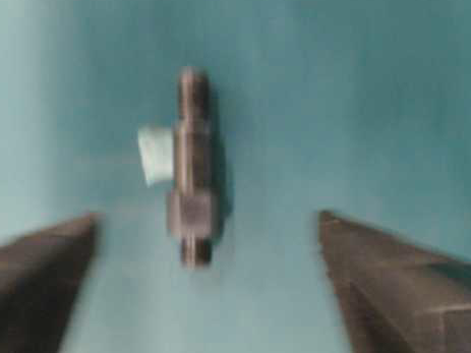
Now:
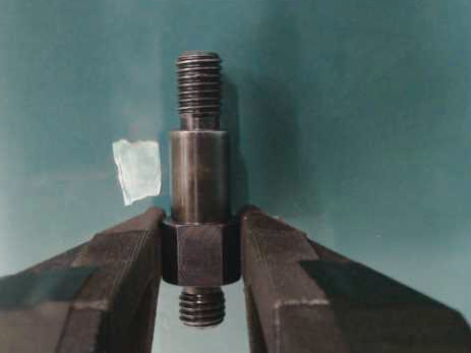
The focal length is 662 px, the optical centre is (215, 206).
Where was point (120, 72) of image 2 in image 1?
[142, 77]
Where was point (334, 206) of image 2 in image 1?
[305, 179]
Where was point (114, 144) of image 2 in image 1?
[137, 133]
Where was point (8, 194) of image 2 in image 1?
[55, 172]
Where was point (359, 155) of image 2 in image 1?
[323, 139]
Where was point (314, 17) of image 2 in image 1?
[286, 35]
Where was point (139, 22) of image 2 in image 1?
[157, 40]
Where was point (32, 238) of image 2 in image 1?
[72, 207]
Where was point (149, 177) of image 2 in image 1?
[163, 158]
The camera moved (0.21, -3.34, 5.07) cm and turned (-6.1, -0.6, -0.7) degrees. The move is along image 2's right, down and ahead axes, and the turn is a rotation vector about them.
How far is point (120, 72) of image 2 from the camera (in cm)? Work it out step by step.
Match in image 1: (142, 77)
Lens distortion: small
Corrected for the turn = (142, 77) rotated by (6.1, 0.6, 0.7) degrees = (149, 1)
Disparity in y = 1 - 72 = -71 px
Pixels from centre = 1 - 206 = -205 px
Depth = (focal length × move down - pixels from centre × move ahead) / disparity = (662 × (-3.34) - (-205) × 5.07) / (-71) = (-2211.08 - (-1039.35)) / (-71) = -1171.73 / (-71) = 16.5 cm
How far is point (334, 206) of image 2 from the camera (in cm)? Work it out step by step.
Match in image 1: (305, 179)
Lens distortion: small
Corrected for the turn = (305, 179) rotated by (6.1, 0.6, 0.7) degrees = (314, 109)
Disparity in y = 109 - 206 = -97 px
Pixels from centre = 109 - 206 = -97 px
Depth = (focal length × move down - pixels from centre × move ahead) / disparity = (662 × (-3.34) - (-97) × 5.07) / (-97) = (-2211.08 - (-491.79)) / (-97) = -1719.29 / (-97) = 17.7 cm
